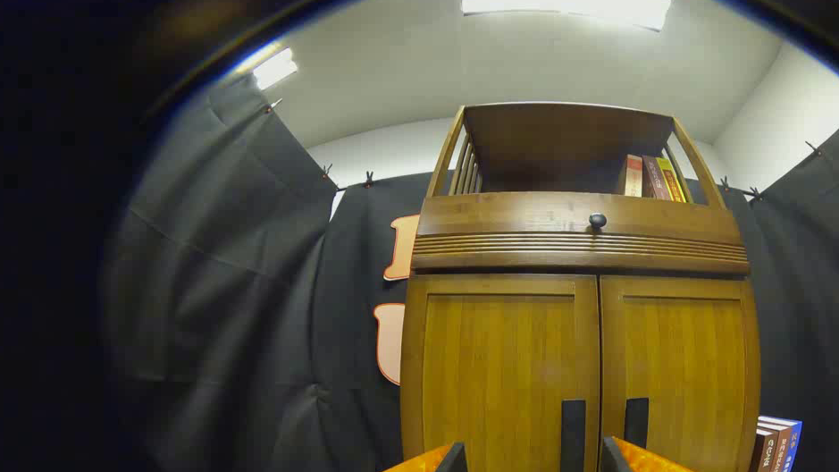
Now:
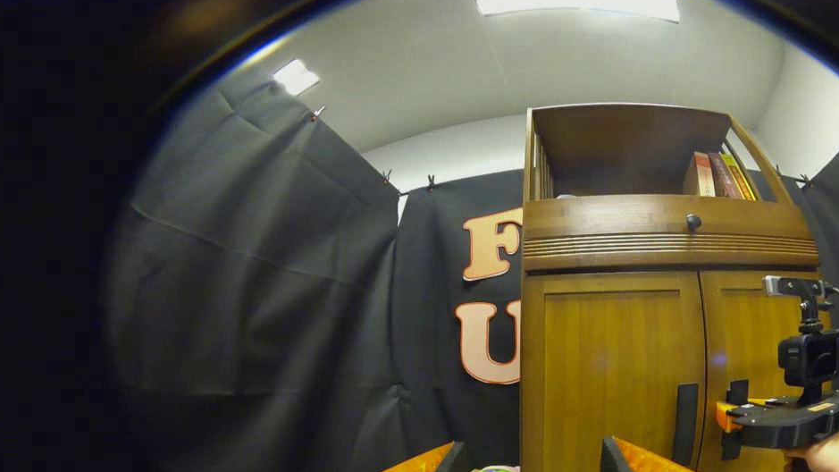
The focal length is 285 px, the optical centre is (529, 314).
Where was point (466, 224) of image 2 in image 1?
[394, 223]
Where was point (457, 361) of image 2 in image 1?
[373, 363]
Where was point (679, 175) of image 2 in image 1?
[612, 180]
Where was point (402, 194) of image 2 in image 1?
[339, 189]
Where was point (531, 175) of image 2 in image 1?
[442, 171]
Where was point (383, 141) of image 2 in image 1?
[333, 136]
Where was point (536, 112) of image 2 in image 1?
[469, 109]
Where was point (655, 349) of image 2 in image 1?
[541, 358]
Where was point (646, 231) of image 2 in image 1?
[546, 230]
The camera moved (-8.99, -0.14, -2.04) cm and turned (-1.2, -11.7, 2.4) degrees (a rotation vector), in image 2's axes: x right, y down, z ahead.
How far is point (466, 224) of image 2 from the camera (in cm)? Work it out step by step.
Match in image 1: (394, 223)
Lens distortion: too large to triangulate
Depth ≈ 111.4 cm
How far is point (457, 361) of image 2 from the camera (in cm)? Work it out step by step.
Match in image 1: (373, 363)
Lens distortion: too large to triangulate
Depth ≈ 104.0 cm
